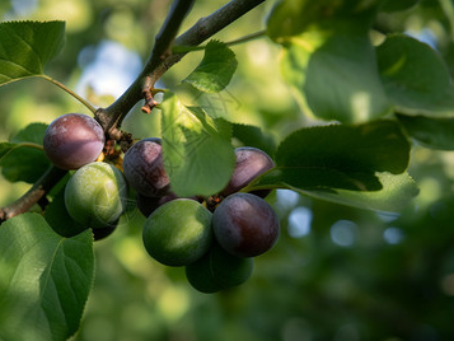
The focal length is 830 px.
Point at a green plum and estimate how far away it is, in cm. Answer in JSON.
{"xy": [178, 232], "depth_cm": 42.3}
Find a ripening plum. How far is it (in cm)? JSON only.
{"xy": [219, 270], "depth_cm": 44.2}
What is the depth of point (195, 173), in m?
0.396
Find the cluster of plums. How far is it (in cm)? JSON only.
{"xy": [163, 208], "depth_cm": 43.7}
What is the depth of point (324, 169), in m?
0.427
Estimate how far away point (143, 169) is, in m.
0.431
